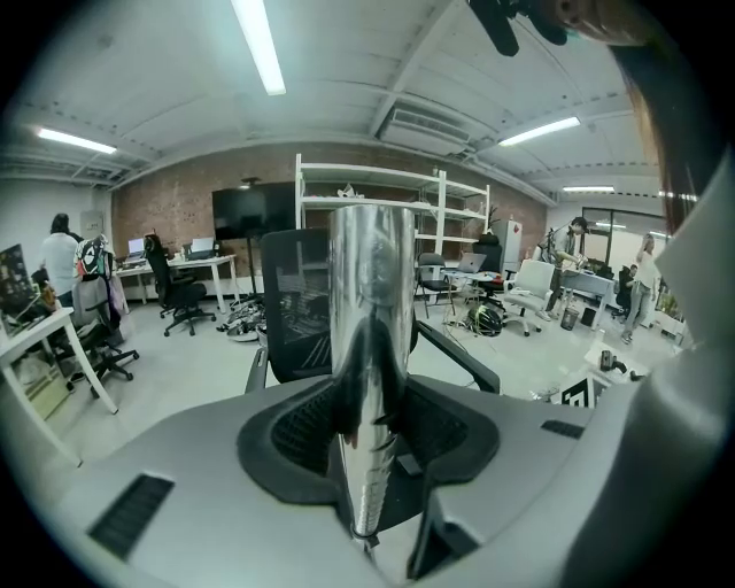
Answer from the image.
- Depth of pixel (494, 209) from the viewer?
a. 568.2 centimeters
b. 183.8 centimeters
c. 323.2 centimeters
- c
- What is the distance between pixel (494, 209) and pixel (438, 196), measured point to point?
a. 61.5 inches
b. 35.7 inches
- a
